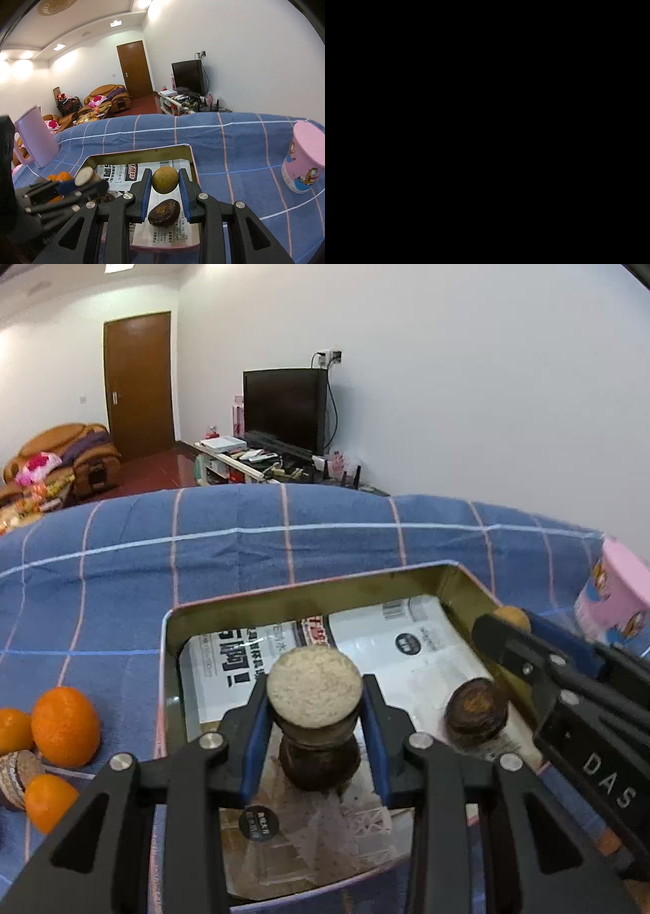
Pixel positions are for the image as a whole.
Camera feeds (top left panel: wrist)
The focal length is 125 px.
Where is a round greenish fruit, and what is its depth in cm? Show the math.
Location: (165, 180)
Edges: (165, 165), (165, 194)
Size in the image = 194 - 165 = 29 px
True size: about 2.6 cm
Depth = focal length * true size / size in the image = 125 * 2.6 / 29 = 11.2 cm
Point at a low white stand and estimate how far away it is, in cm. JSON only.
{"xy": [172, 100], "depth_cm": 173.0}
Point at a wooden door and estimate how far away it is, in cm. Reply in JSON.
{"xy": [134, 68], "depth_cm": 369.4}
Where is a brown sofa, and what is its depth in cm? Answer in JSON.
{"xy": [121, 97], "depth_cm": 302.2}
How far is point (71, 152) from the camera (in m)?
0.33
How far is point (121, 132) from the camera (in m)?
0.28
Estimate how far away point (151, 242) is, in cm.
11.4
